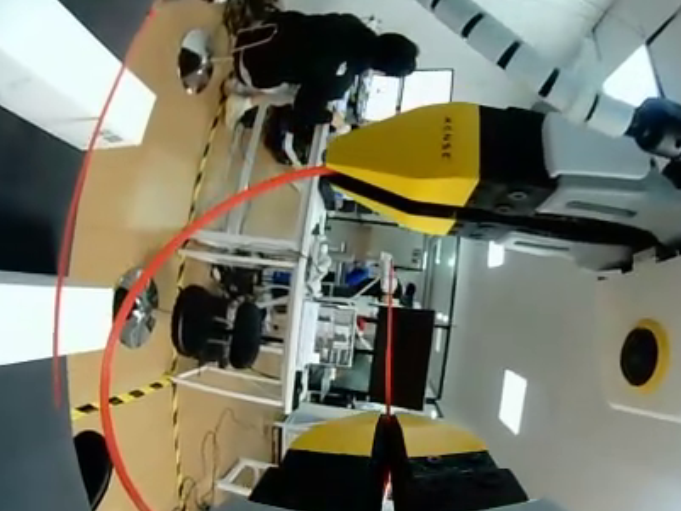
Q: Along the viewing direction, how far away is the point at (x=462, y=377) (meters)? Reply in plain English.
A: 4.88 m.
Q: How much farther from the camera is the point at (x=405, y=4) than the point at (x=654, y=39) (meters)? Reply in plain English.
A: I'd say 1.09 m.
Q: Tell which is farther away: the point at (x=520, y=189) or the point at (x=109, y=325). Reply in plain English.
A: The more distant is the point at (x=109, y=325).
Q: I'd like to know which is nearer the camera: the point at (x=486, y=409) or the point at (x=180, y=185). Reply in plain English.
A: The point at (x=180, y=185), I think.
Q: How far off is the point at (x=520, y=189) from the point at (x=486, y=409) (meters)? Reply in plain English.
A: Close to 4.43 m.
Q: how far the point at (x=462, y=377) from the point at (x=654, y=39)
Report lengths in meters. Reply in plain English.
A: approx 4.85 m
